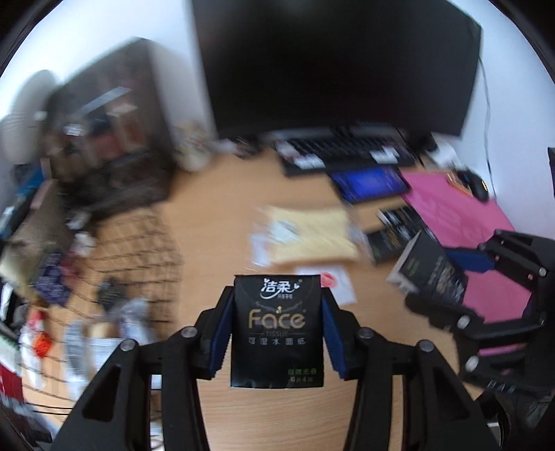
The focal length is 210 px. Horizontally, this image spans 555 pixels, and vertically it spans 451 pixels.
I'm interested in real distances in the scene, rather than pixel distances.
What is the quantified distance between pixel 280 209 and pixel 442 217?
0.30 meters

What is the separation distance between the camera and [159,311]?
0.23 meters

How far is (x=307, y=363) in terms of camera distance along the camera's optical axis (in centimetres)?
9.2

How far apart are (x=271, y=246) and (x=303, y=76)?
24.1 centimetres

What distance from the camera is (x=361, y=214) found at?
31.6cm

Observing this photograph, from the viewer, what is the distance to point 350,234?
26.8cm

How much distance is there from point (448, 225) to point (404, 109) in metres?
0.22

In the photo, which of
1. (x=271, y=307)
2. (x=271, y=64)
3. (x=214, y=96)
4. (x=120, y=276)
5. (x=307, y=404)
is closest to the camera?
(x=271, y=307)

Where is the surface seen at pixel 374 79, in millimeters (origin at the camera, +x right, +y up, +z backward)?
(156, 245, -240)

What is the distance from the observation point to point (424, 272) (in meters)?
0.12

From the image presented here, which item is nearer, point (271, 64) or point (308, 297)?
point (308, 297)

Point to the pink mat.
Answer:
(461, 215)

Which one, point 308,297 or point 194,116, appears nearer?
point 308,297

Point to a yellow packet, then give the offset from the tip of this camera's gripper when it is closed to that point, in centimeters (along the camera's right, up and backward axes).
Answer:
[312, 232], offset (4.7, 3.9, -13.6)

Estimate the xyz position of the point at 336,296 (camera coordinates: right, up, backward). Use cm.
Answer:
(7.2, -7.1, -23.5)

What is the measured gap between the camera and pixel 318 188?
0.36m

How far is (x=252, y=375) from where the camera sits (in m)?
0.09

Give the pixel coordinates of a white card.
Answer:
(332, 281)

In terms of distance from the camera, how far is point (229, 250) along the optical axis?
0.951 feet

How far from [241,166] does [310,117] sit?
0.607 feet
